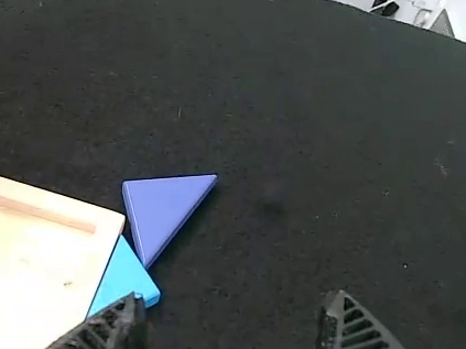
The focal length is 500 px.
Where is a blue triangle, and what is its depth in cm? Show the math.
Pixel: (123, 282)
Edge pixels: (104, 275), (159, 298)
Apparent span = √((159 - 104)² + (298 - 275)²) = 60 px
True span ≈ 2.4 cm
Depth = focal length · true span / apparent span = 500 · 2.4 / 60 = 20.0 cm
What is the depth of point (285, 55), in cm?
31.6
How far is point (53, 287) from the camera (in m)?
0.197
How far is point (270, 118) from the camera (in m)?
0.280
